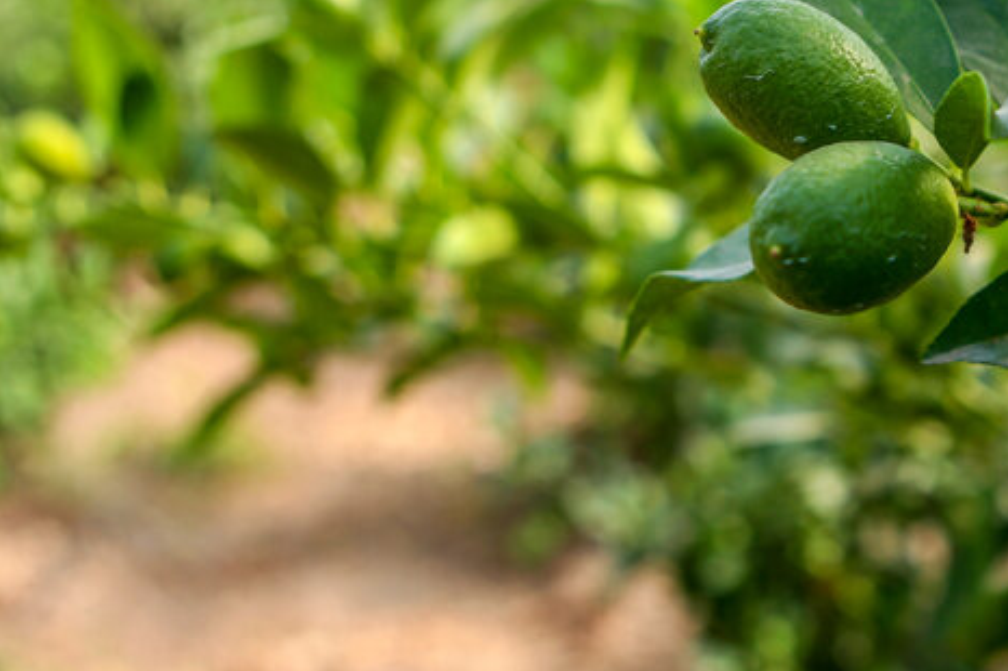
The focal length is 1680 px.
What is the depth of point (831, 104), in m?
0.312
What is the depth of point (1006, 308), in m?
0.348
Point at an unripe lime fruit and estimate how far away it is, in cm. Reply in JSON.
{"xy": [797, 76], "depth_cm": 30.8}
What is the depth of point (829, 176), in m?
0.295
